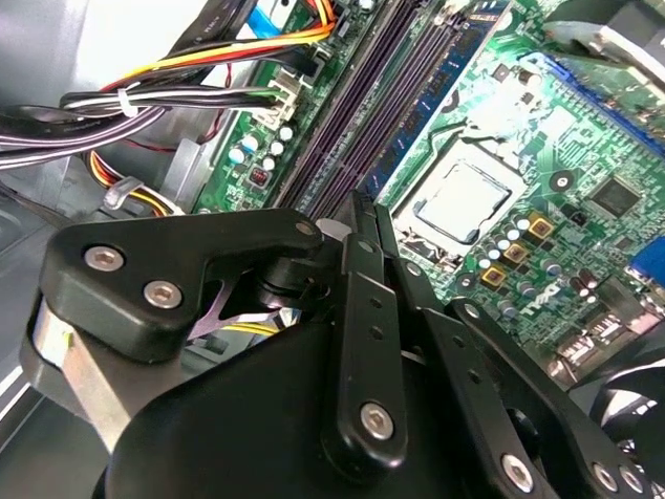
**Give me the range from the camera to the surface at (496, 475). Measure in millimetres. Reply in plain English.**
The surface at (496, 475) is at a depth of 64 mm.

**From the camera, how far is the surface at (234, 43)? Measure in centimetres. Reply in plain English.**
From where the picture was taken, the surface at (234, 43) is about 14.1 cm away.

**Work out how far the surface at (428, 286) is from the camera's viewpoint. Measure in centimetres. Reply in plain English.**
The surface at (428, 286) is at a depth of 12.6 cm.

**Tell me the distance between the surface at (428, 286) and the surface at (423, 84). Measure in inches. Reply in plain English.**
The 3D distance between the surface at (428, 286) and the surface at (423, 84) comes to 4.2 in.

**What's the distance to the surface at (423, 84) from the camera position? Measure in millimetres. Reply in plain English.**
From where the picture was taken, the surface at (423, 84) is about 187 mm away.

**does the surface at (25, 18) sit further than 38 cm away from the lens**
no

